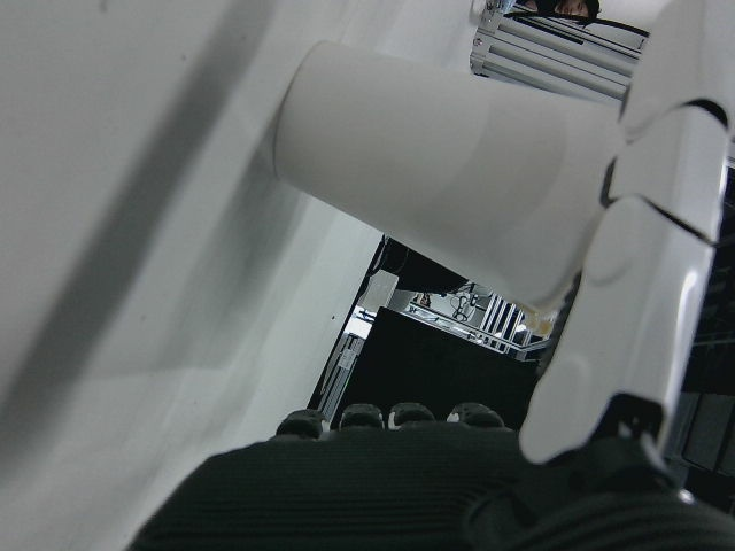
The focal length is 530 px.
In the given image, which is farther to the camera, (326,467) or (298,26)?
(298,26)

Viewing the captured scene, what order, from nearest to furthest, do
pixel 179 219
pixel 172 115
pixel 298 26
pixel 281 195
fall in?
pixel 172 115 < pixel 179 219 < pixel 298 26 < pixel 281 195

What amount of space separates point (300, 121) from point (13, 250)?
102 millimetres

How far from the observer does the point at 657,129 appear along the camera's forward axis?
0.284 ft

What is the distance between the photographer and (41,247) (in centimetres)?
9.4

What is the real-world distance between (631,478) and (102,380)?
11.9 cm

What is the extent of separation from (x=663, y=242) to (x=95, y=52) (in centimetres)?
9.4

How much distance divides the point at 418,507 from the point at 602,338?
0.04m

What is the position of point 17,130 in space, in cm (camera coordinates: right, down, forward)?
(-5.2, -2.2, 7.9)

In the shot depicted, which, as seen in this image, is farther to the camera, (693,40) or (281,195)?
(281,195)

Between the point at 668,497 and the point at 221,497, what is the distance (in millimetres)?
66

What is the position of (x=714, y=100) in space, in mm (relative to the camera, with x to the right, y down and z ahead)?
(54, -28, 83)

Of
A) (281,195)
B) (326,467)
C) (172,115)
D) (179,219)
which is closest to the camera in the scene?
(326,467)

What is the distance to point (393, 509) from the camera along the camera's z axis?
82 mm

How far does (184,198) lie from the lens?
0.14 metres

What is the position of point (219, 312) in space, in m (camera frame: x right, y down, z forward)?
(-0.054, 0.012, 0.193)

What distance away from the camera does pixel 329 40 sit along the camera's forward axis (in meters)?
0.18

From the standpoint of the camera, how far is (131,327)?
136mm

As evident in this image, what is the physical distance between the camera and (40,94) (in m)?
0.08

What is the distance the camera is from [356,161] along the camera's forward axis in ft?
0.55

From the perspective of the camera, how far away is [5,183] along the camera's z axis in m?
0.08

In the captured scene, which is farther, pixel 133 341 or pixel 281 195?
pixel 281 195

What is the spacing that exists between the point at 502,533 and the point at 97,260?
3.65 inches
